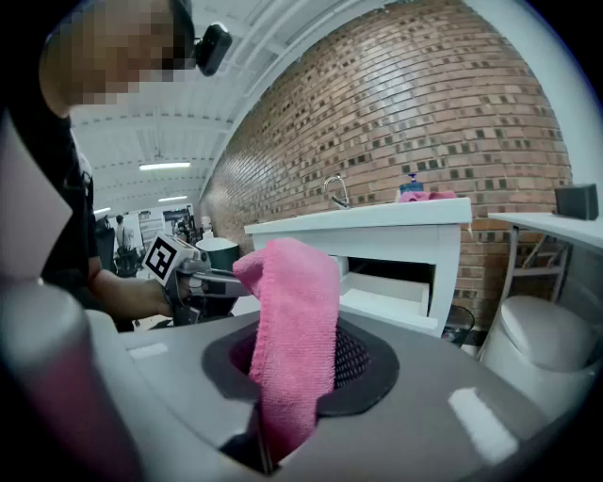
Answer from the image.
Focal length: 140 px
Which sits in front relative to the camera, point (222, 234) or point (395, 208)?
Point (395, 208)
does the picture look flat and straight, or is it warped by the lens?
it's warped by a fisheye lens, with dark rounded corners.
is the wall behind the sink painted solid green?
no, it's a brick wall.
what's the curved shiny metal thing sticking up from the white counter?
a faucet
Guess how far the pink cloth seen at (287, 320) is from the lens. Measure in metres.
~0.077 m
